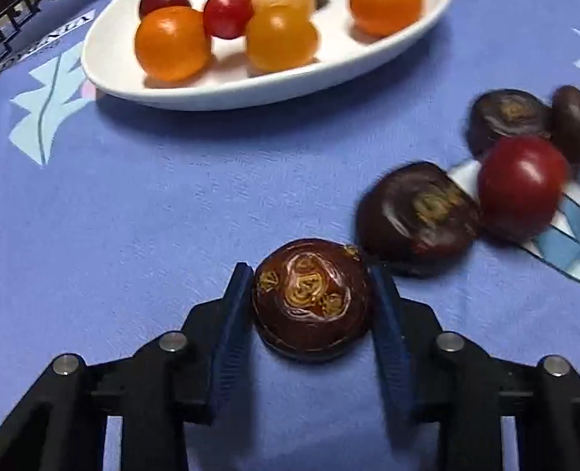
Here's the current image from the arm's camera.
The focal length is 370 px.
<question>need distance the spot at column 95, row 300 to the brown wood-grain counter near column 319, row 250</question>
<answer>Brown wood-grain counter not found</answer>
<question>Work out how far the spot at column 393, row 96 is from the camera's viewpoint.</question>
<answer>Approx. 17.3 cm</answer>
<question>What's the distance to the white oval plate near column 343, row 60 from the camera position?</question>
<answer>Approx. 13.7 cm</answer>
